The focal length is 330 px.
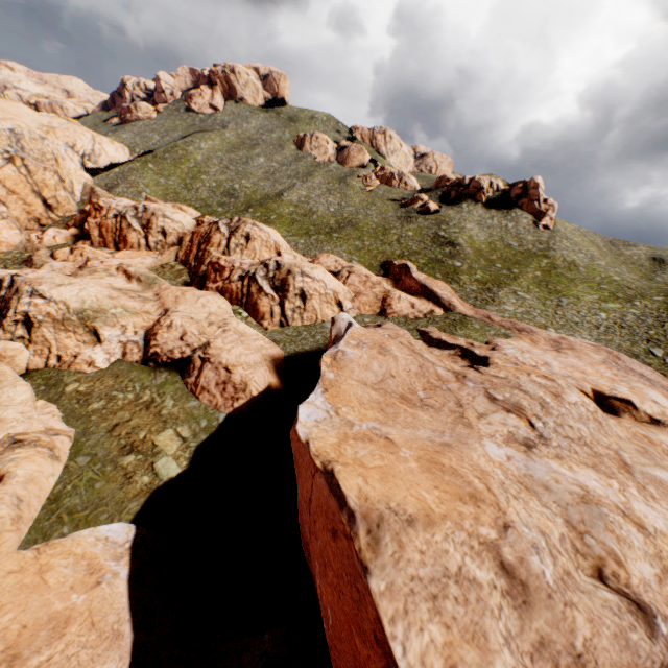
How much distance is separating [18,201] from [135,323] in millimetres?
43014

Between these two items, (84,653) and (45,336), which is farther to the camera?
(45,336)

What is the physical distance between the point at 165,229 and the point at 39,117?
4505 cm

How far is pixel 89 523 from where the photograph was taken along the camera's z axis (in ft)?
64.6

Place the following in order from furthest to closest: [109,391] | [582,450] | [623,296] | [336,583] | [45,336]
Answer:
[623,296]
[45,336]
[109,391]
[582,450]
[336,583]

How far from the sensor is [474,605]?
9.98 m

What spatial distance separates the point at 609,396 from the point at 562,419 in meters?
9.55

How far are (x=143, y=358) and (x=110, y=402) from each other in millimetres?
5279

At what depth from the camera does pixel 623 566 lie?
42.4 feet

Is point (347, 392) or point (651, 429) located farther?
point (651, 429)

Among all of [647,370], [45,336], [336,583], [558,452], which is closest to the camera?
[336,583]

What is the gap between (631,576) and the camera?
12.7 meters

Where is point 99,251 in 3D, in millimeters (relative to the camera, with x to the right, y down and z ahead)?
(-36942, -13082, 52656)

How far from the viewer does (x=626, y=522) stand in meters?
14.8

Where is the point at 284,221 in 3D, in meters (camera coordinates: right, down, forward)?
(-10.16, -22.99, 68.44)

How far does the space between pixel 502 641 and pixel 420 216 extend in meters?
71.3

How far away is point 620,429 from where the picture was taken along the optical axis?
22.8 m

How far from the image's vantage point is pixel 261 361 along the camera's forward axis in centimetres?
3127

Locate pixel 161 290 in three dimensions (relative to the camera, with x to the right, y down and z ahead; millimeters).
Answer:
(-22271, -5585, 43062)

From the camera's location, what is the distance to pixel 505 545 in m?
11.7

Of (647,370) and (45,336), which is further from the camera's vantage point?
(647,370)

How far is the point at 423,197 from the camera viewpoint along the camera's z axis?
76.3 meters

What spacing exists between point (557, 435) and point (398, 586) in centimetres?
1475
